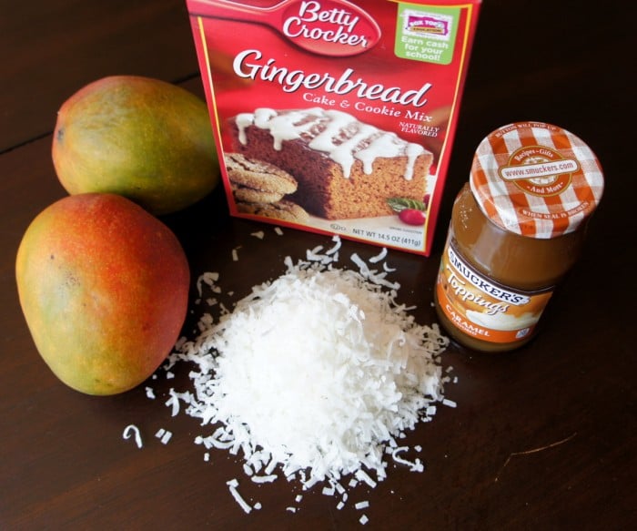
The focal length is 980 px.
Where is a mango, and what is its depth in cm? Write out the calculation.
Location: (101, 291)
Opposite edges: (85, 195), (119, 392)
Size in pixels = √((119 - 85)² + (392 - 195)²) = 200 px
Physical size ≈ 10.7 cm
Depth = focal length · physical size / size in pixels = 980 · 10.7 / 200 = 52.4 cm
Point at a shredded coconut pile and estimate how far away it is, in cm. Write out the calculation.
Location: (314, 372)
Opposite edges: (172, 391), (437, 361)
Size in pixels = √((437 - 172)² + (391 - 361)²) = 267 px
Physical size ≈ 14.8 cm
Depth = focal length · physical size / size in pixels = 980 · 14.8 / 267 = 54.3 cm
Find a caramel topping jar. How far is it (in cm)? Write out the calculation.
Location: (514, 233)
Opposite edges: (469, 346), (558, 127)
Size in pixels = √((558 - 469)² + (346 - 127)²) = 236 px
Physical size ≈ 12.1 cm
Depth = focal length · physical size / size in pixels = 980 · 12.1 / 236 = 50.2 cm
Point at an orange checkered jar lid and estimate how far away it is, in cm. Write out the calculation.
Location: (536, 179)
Opposite edges: (472, 165), (601, 194)
Size in pixels = √((601 - 472)² + (194 - 165)²) = 132 px
Physical size ≈ 6.6 cm
Depth = focal length · physical size / size in pixels = 980 · 6.6 / 132 = 49.0 cm
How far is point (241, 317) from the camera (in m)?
0.573
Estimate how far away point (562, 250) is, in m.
0.503
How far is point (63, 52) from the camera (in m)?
0.720
